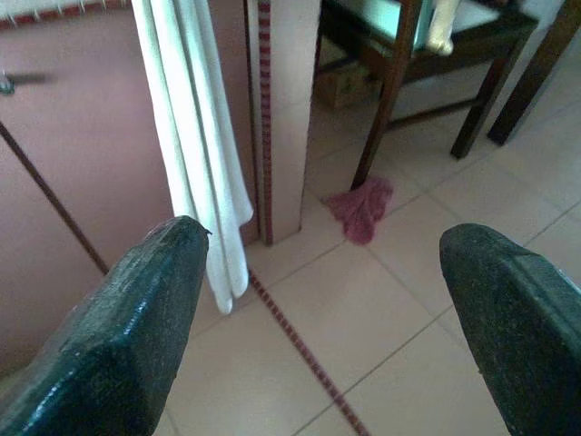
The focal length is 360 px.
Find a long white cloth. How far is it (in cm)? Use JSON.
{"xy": [194, 153], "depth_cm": 48.8}
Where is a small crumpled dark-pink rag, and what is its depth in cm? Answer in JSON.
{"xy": [361, 206], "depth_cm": 110.4}
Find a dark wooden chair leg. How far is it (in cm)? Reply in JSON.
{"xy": [386, 100], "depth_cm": 84.5}
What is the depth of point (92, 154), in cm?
52.9
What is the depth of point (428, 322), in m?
0.89
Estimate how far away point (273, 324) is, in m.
0.88
